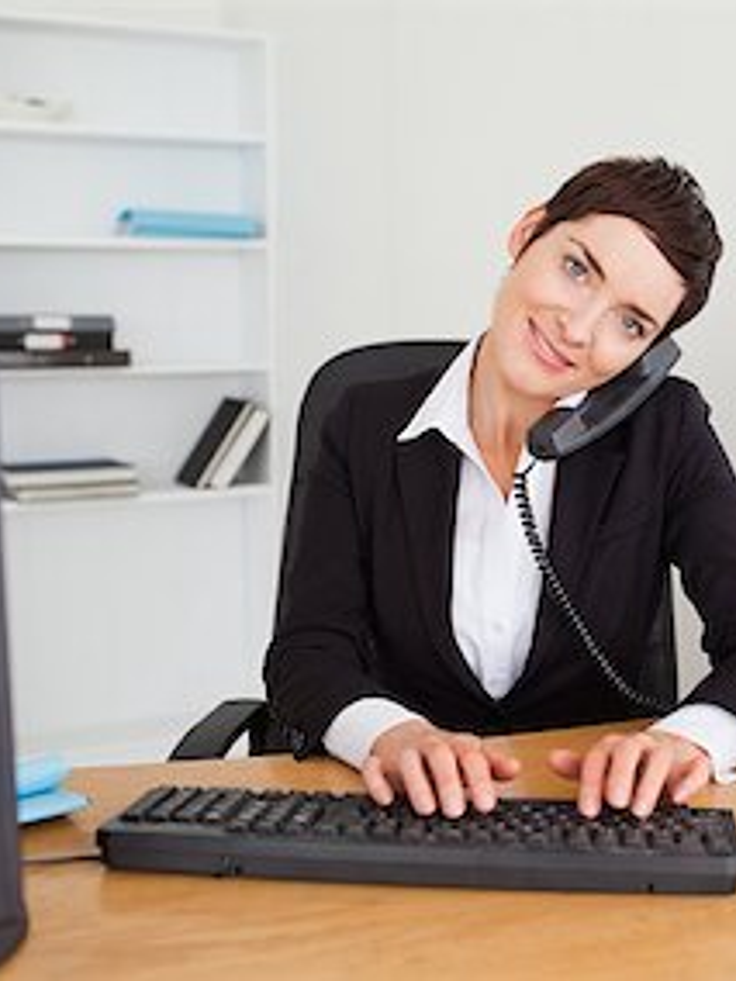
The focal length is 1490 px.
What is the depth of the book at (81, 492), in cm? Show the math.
Opposite edges: (5, 496), (140, 491)
Real size ≈ 31.8 cm
Size in the image = √((140 − 5)² + (496 − 491)²) = 135 px
Depth = focal length × real size / size in the image = 1490 × 31.8 / 135 = 351.0 cm
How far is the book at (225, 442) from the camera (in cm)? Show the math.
Opposite edges: (253, 398), (203, 489)
Real size ≈ 25.6 cm
Size in the image = √((253 − 203)² + (489 − 398)²) = 104 px
Depth = focal length × real size / size in the image = 1490 × 25.6 / 104 = 366.8 cm
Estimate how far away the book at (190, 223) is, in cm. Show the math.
Opposite edges: (116, 222), (264, 228)
Real size ≈ 35.5 cm
Size in the image = √((264 − 116)² + (228 − 222)²) = 148 px
Depth = focal length × real size / size in the image = 1490 × 35.5 / 148 = 357.4 cm
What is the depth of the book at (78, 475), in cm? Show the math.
Opposite edges: (0, 477), (137, 470)
Real size ≈ 32.3 cm
Size in the image = √((137 − 0)² + (477 − 470)²) = 137 px
Depth = focal length × real size / size in the image = 1490 × 32.3 / 137 = 351.3 cm
